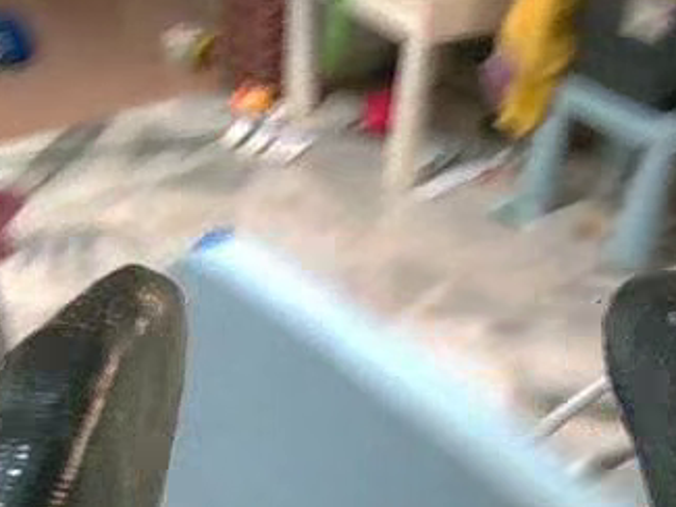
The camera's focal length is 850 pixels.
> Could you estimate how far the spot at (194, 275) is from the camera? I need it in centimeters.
40 cm, roughly.
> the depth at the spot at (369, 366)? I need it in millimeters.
Approximately 322 mm.
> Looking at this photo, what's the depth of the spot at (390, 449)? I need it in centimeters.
About 32 cm.
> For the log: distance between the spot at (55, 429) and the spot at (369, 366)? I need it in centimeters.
26 cm or so.
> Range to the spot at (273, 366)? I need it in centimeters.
It's roughly 36 cm from the lens.
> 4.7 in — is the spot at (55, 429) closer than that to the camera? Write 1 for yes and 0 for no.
1
